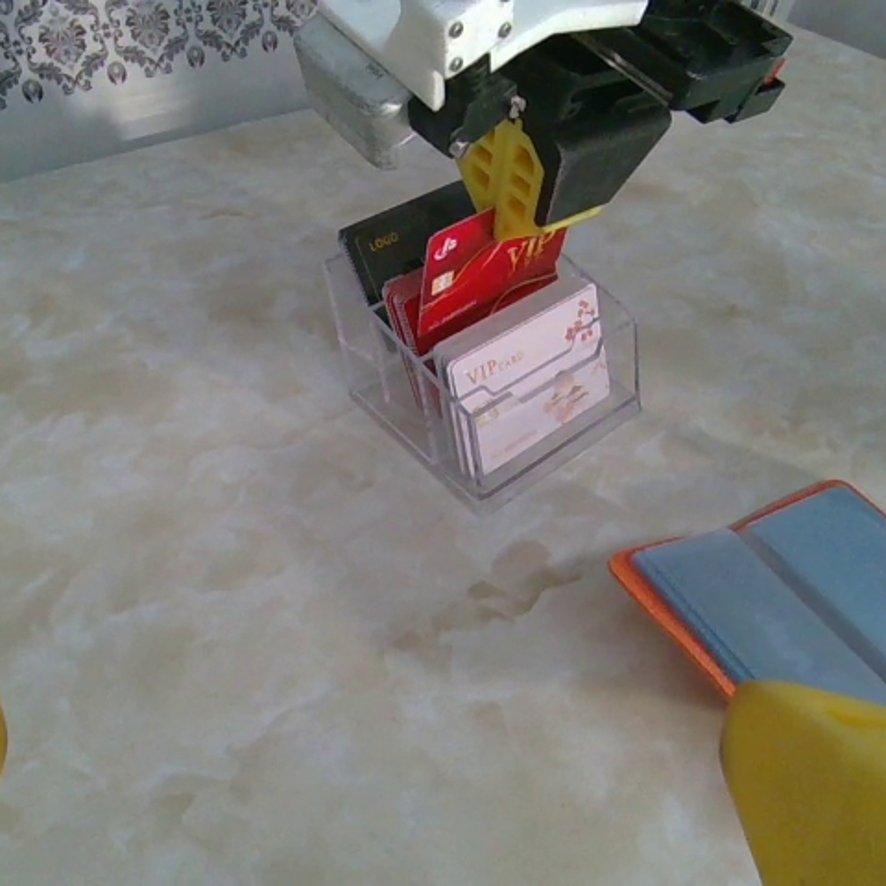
Query: i'm wondering: would 120 mm forward take the fingertips past the card holder at pixel (x=397, y=386)?
Result: nope
Query: To bring the card holder at pixel (x=397, y=386) over to the dark credit card at pixel (x=386, y=244), does the robot need to move it down or up in the image?
Result: up
Query: Judging by the picture, is the gripper right of the card holder at pixel (x=397, y=386) or left of it?
Result: left
